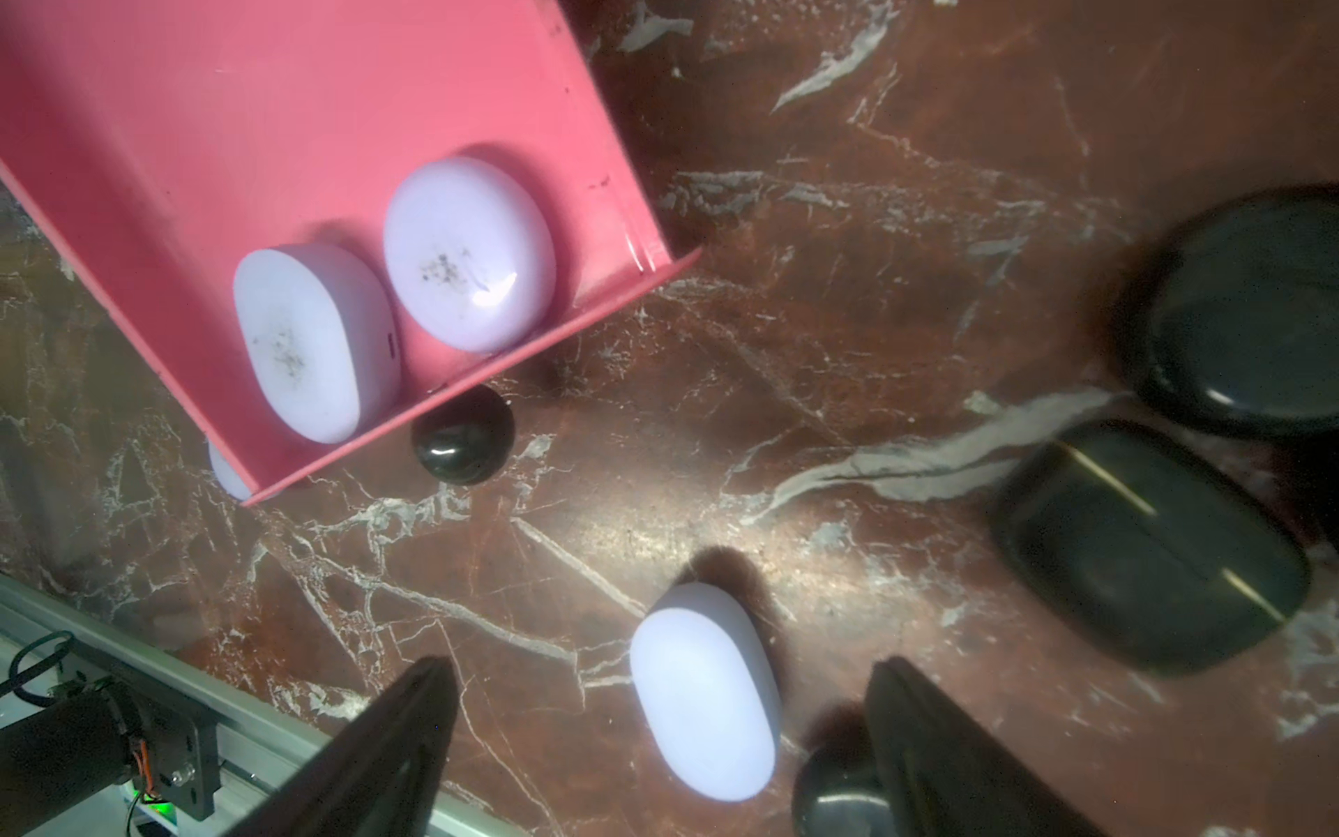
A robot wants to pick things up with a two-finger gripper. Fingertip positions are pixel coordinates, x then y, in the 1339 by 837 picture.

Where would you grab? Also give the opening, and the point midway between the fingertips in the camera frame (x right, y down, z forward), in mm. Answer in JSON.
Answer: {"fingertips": [[626, 686], [829, 664]], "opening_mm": 76, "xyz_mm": [21, 86, 164]}

